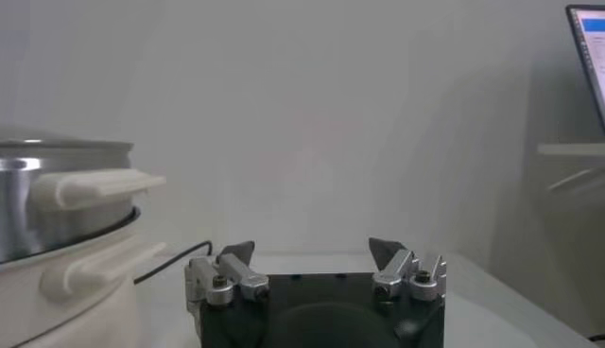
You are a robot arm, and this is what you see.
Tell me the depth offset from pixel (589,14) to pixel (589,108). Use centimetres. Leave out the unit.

9.4

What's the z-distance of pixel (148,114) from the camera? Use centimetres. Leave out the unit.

59.5

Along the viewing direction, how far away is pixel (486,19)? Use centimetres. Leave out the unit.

59.6

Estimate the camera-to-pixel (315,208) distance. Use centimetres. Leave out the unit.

63.0

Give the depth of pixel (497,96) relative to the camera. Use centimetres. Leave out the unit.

61.7

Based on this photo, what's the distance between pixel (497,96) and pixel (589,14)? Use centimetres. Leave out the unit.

17.7

